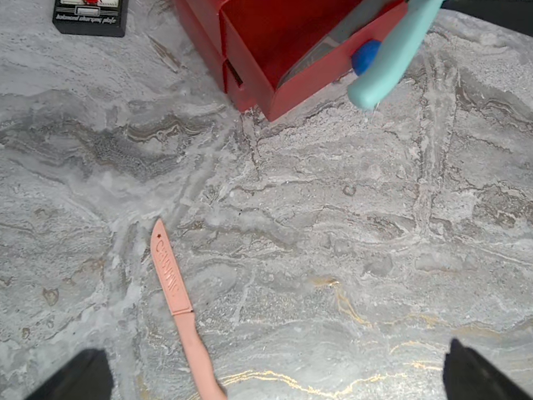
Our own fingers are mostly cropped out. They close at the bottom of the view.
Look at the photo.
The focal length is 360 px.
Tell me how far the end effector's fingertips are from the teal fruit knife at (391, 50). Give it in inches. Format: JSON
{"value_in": 6.2}
